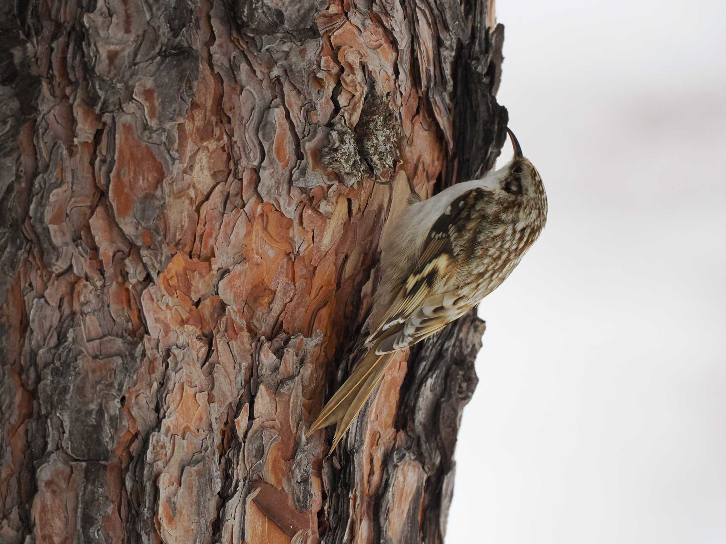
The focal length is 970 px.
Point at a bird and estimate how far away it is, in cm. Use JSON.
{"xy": [440, 270], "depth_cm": 30.9}
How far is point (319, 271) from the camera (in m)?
0.283
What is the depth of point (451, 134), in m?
0.321
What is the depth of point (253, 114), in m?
0.264
